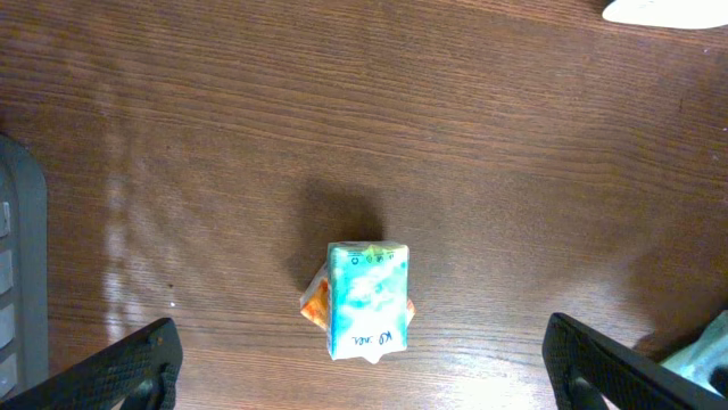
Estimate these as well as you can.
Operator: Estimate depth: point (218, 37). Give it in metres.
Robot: 0.246 m
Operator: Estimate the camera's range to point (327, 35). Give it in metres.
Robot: 0.248 m
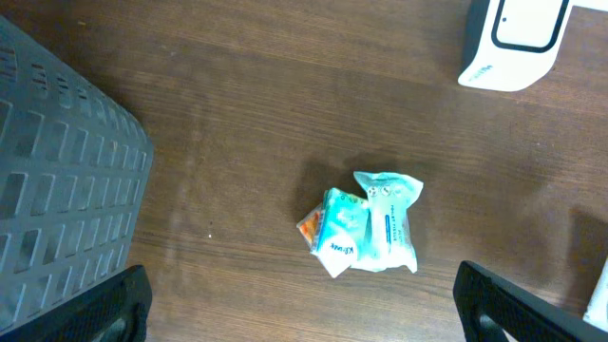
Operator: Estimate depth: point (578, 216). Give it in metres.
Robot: 0.395 m
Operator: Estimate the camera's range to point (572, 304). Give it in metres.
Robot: 0.386 m
